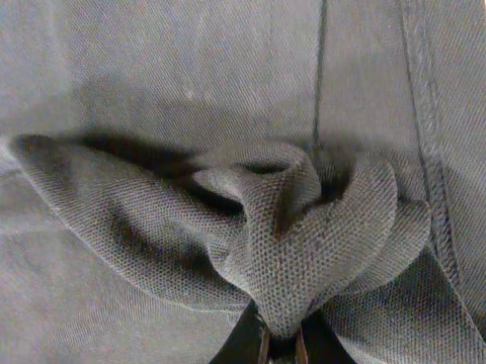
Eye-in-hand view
### TCP to the garment near (232, 150), side/vertical/depth components?
Left: 1.8 centimetres; up: 3.6 centimetres; forward: 2.9 centimetres.

